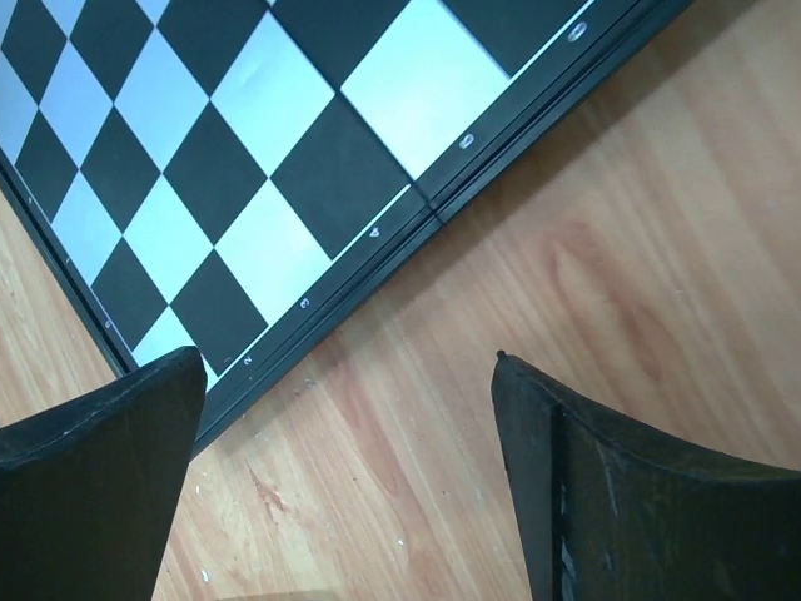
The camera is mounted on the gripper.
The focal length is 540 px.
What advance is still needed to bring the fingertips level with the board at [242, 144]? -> 7.1 centimetres.
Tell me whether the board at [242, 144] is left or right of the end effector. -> Pretty sure it's left.
